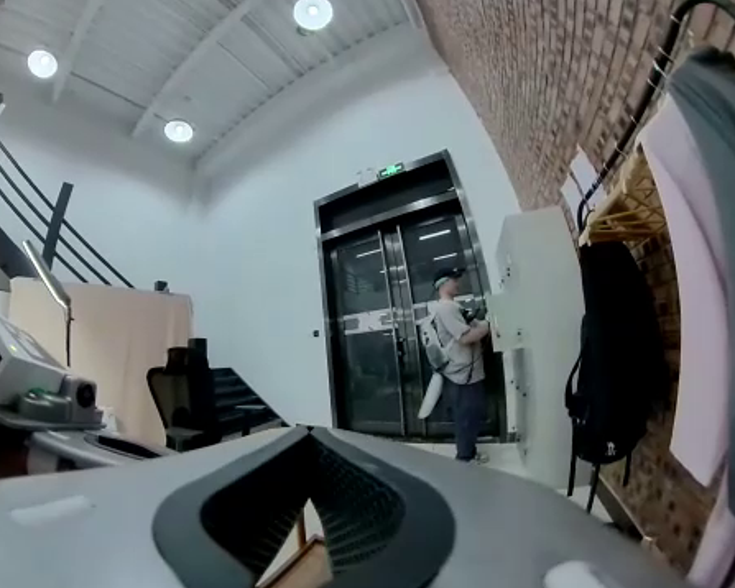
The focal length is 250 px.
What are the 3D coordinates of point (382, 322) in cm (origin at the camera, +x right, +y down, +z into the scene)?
(18.3, 34.6, 301.4)

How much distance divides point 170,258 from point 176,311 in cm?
228.5

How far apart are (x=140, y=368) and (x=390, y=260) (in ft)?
9.938

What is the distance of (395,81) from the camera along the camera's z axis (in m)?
3.217

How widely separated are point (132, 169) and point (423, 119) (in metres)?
5.073

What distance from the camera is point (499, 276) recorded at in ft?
7.637

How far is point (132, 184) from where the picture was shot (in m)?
3.088

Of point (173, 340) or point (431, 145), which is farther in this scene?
point (431, 145)

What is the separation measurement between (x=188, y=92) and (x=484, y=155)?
4982 millimetres

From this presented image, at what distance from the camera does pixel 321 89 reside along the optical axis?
368.9 cm

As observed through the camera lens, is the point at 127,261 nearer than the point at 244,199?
Yes

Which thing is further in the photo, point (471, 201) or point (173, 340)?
point (471, 201)

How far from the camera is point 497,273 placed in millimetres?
2491

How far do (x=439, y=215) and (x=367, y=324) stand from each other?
1580 mm

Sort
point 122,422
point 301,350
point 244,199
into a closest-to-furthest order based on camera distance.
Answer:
point 122,422
point 301,350
point 244,199

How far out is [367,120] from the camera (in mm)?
3287

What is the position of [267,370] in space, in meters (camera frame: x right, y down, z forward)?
(-1.452, 1.135, 3.339)

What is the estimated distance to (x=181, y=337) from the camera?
2131 millimetres

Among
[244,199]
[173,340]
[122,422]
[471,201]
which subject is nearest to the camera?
[122,422]

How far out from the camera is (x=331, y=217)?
3.471 m

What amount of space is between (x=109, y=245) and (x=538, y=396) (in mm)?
5439

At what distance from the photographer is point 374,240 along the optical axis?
127.14 inches

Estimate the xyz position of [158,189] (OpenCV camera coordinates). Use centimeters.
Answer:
(-395.7, -214.0, 359.5)
